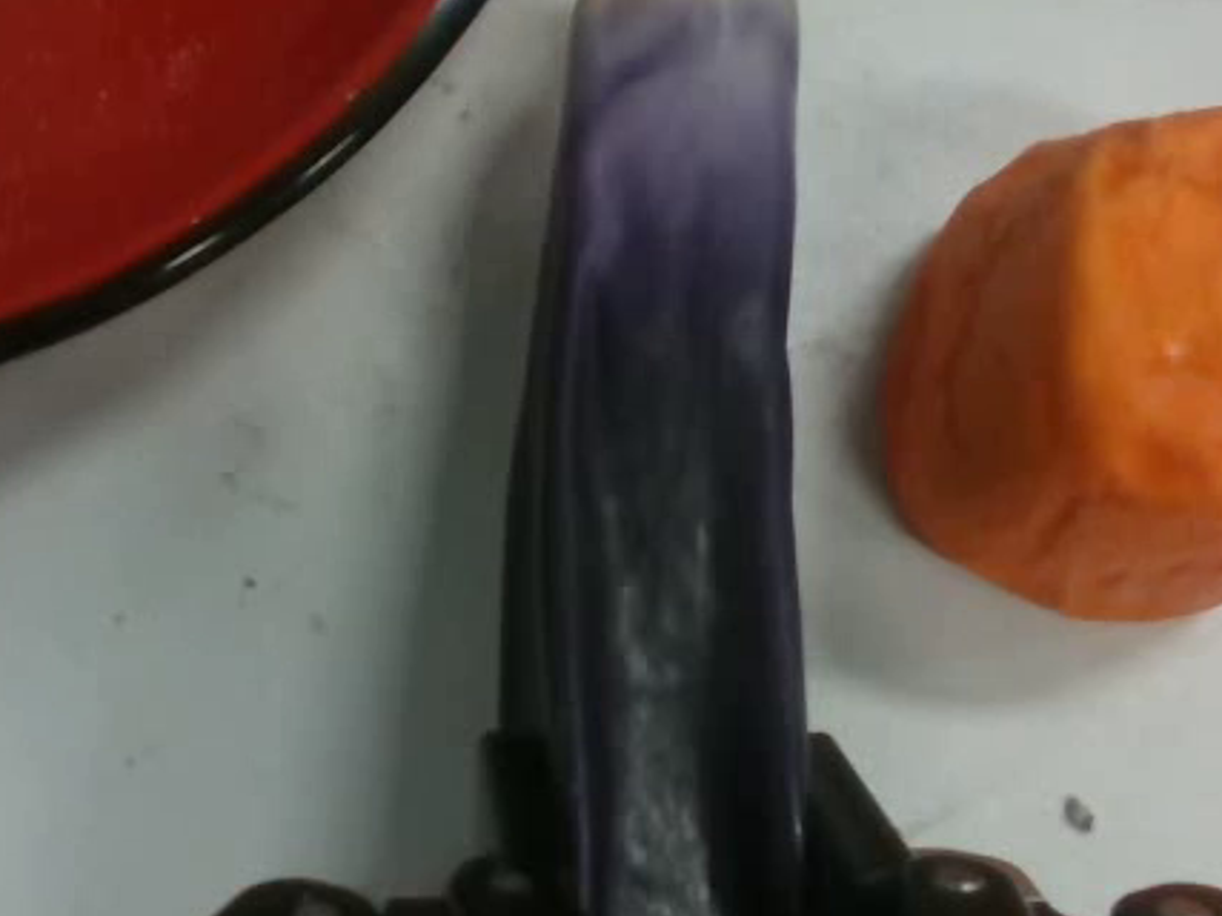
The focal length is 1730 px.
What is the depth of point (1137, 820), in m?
0.233
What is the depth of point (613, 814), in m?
0.160
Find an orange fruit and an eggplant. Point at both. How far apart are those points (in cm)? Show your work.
Orange fruit: pixel (1103, 359), depth ≈ 19.0 cm
Eggplant: pixel (673, 465), depth ≈ 17.3 cm
Gap in the image plane ≈ 5.1 cm
Depth gap = 19.0 − 17.3 = 1.7 cm
Distance = √(gap in the image plane² + depth gap²) = √(5.1² + 1.7²) = 5.4 cm
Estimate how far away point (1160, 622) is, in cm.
23.9
